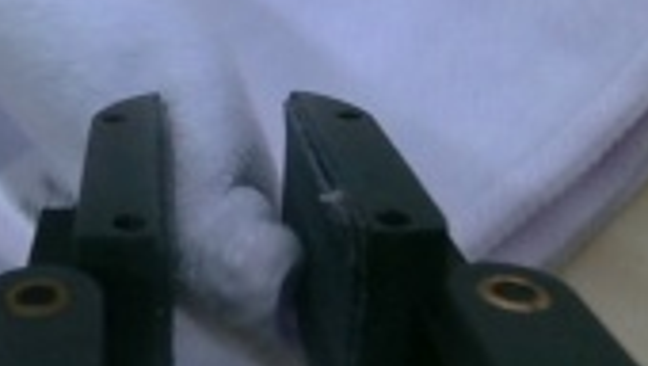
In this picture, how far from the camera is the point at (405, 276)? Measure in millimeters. ~78 mm
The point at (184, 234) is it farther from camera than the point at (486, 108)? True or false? false
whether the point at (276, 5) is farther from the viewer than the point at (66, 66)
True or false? true
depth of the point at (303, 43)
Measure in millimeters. ~169 mm
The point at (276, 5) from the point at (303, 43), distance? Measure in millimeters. ~13 mm
